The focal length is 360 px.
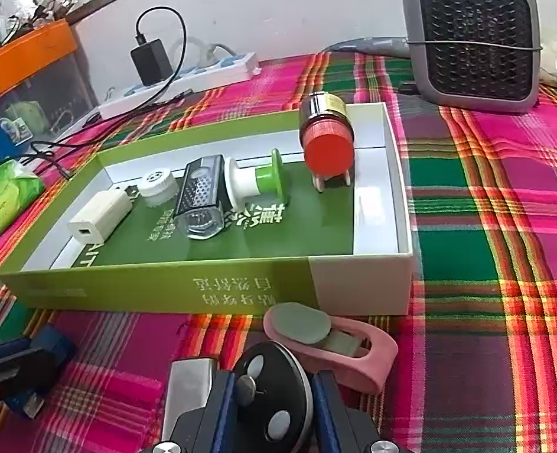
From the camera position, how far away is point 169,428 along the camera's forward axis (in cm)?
11.5

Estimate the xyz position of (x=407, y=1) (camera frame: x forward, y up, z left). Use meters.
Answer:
(0.247, 0.192, -0.105)

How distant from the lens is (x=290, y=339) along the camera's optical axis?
0.122 metres

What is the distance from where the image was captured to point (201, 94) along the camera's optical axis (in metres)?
0.463

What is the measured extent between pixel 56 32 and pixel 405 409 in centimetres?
74.1

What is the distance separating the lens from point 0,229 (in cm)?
31.4

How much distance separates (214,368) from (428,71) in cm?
27.6

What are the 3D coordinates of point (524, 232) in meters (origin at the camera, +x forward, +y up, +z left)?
(0.161, 0.003, -0.130)

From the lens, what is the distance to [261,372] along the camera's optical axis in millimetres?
109

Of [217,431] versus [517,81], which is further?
[517,81]

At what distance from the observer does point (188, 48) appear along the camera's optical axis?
0.577m

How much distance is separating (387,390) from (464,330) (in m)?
0.042

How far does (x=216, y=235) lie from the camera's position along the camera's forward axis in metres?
0.208

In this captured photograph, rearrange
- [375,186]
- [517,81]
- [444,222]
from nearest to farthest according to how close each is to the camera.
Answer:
[444,222], [375,186], [517,81]

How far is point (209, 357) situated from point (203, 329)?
23 mm

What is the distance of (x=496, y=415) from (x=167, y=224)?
211mm

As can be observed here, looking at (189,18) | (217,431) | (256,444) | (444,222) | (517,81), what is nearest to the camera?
(217,431)

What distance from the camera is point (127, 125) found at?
1.489 ft

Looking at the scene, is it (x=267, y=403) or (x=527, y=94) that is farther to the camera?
(x=527, y=94)

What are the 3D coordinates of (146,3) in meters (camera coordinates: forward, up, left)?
(0.529, 0.407, 0.224)

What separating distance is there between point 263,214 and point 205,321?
7.6 centimetres

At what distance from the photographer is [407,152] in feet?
0.785

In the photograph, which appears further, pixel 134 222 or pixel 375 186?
pixel 134 222
